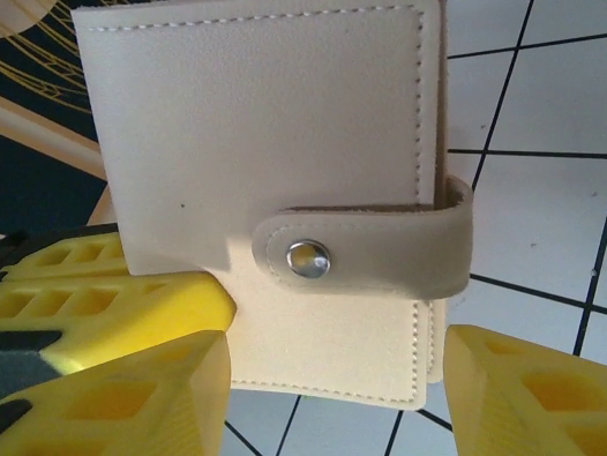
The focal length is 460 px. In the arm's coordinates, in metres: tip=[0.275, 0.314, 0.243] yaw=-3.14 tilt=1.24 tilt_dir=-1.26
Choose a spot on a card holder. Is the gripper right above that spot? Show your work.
Card holder: pixel (271, 126)
Where the gripper would land: (411, 378)
Offset right in the image ≈ 0.012 m, ignoring height (the point only appears left of the landing spot because of the viewpoint)
Offset up in the image ≈ 0.034 m
Image right, in the arm's axes = (cos(yaw), sin(yaw)) = (cos(-3.14), sin(-3.14)) = (-1.000, -0.002)
Image up, in the arm's axes = (-sin(yaw), cos(yaw)) = (0.002, -1.000)
Move = offset right * image right + offset up * image up = 0.012 * (-1.000, -0.002) + 0.034 * (0.002, -1.000) = (-0.012, -0.034) m
Goal = tip + move = (0.275, 0.314) + (-0.012, -0.034) = (0.263, 0.280) m
Length of the move = sqrt((-0.012)^2 + (-0.034)^2) = 0.036 m
Lined up (within 0.02 m)? 0.036 >= 0.02, so no
